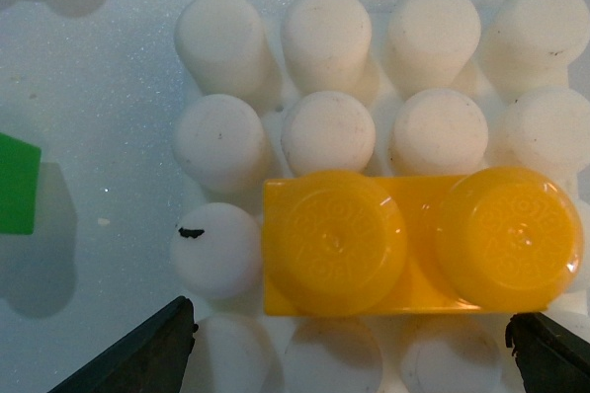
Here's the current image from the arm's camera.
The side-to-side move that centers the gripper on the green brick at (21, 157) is 4 inches left.
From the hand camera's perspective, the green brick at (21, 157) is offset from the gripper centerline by 1 inch up.
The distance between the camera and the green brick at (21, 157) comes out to 5 inches.
